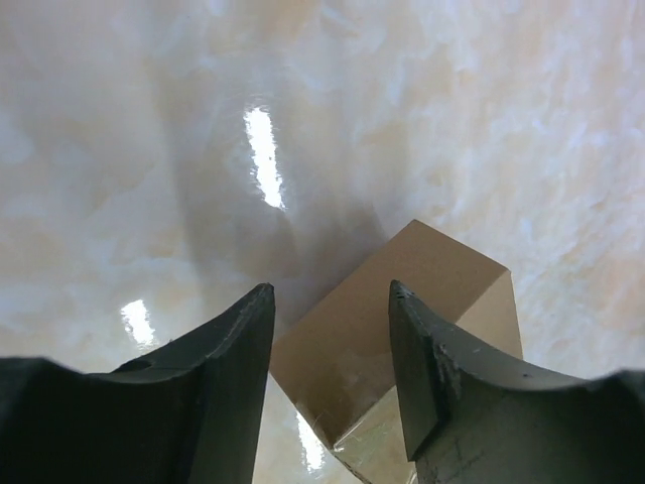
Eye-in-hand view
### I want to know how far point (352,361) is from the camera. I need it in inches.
About 5.6 inches.

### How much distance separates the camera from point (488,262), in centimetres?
About 15.3 centimetres.

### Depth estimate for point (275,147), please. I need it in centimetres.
About 16.1 centimetres.

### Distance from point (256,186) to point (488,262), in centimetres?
About 9.8 centimetres.

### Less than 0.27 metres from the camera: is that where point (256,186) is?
Yes.

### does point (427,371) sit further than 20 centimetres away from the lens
No.

